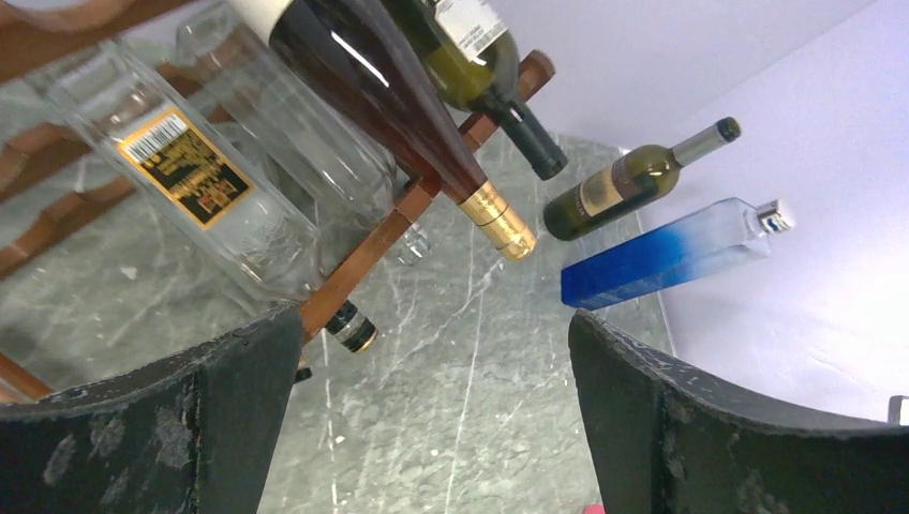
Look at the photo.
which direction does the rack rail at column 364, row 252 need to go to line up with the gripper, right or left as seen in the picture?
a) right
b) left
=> a
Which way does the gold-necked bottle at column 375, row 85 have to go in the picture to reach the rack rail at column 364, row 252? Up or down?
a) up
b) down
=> b
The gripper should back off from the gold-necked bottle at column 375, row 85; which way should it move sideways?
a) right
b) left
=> a
